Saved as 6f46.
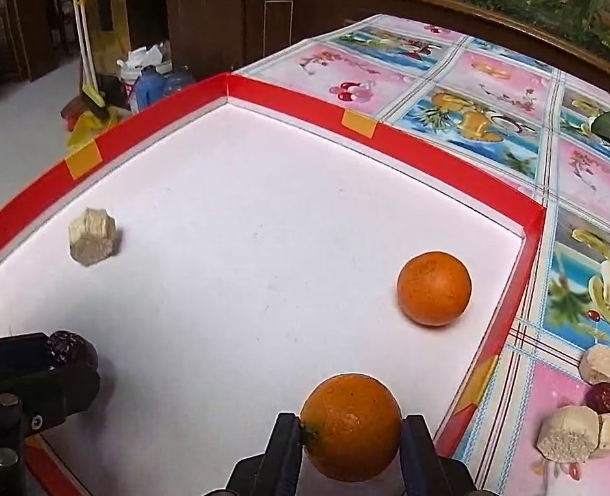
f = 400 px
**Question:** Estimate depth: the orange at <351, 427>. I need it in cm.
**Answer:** 10.6

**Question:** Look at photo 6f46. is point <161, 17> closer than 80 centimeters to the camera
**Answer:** no

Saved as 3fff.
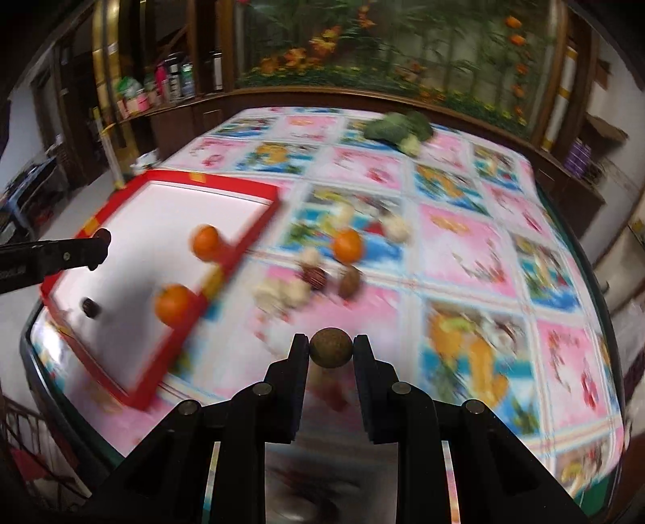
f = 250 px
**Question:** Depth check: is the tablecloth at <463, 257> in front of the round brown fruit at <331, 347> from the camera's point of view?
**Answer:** no

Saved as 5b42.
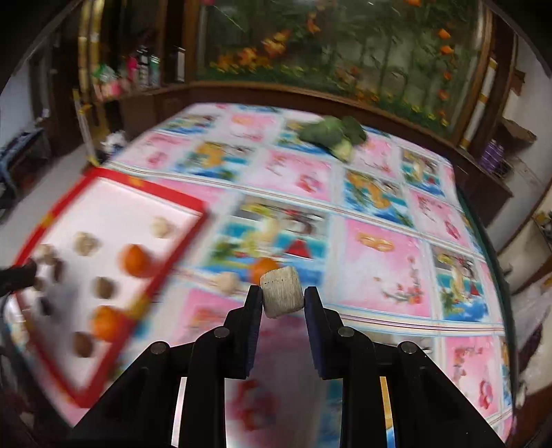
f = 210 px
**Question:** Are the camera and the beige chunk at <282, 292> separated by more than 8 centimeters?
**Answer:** yes

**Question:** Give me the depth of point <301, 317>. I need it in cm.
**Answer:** 18.3

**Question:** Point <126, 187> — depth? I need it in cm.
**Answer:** 25.6

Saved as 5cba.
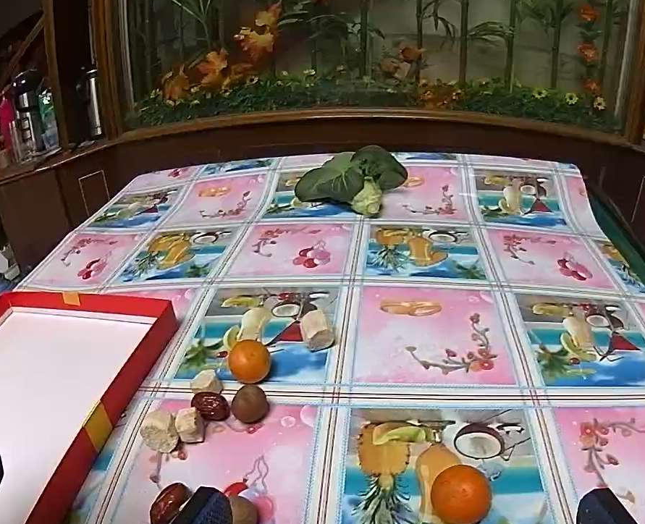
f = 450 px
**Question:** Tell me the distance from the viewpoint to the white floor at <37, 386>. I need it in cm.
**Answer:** 32.9

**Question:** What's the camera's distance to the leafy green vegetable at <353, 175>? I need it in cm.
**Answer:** 56.1

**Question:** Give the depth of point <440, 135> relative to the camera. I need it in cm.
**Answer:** 132.6

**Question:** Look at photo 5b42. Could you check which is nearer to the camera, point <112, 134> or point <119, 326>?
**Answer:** point <119, 326>

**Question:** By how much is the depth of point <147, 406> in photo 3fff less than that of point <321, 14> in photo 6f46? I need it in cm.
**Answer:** 114.7

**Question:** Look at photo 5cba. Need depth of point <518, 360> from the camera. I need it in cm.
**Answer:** 31.7

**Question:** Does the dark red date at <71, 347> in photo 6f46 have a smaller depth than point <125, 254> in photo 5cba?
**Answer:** yes

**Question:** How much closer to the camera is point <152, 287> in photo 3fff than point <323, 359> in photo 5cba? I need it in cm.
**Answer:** 14.2

